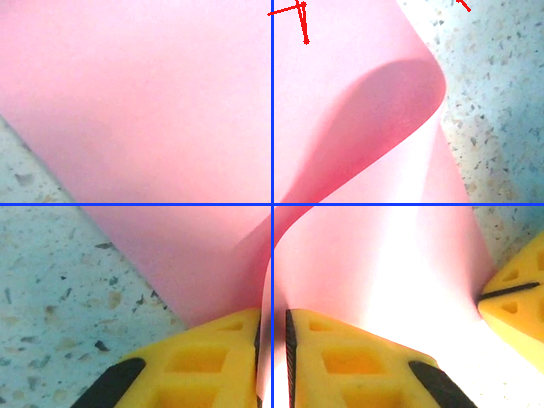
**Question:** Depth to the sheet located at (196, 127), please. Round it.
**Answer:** The camera is separated from the sheet located at (196, 127) by 0.08 m.

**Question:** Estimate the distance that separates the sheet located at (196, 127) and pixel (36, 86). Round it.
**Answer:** The distance separating the sheet located at (196, 127) and pixel (36, 86) is roughly 0.03 m.

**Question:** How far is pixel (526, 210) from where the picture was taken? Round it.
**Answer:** Relative to the camera, pixel (526, 210) sits at a depth of 0.13 m.

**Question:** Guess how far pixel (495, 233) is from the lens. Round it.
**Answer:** Pixel (495, 233) sits 0.12 m from the camera.

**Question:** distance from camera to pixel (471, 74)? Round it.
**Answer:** Seen from the camera, pixel (471, 74) lies at a depth of 0.11 m.

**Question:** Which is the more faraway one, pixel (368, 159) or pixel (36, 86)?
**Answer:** Of pixel (368, 159) and pixel (36, 86), the one with the larger depth is pixel (368, 159).

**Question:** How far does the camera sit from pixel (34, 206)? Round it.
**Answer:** In camera coordinates, pixel (34, 206) has a depth of 0.07 m.

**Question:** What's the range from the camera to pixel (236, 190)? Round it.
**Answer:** The camera sees pixel (236, 190) at a depth of 0.09 m.

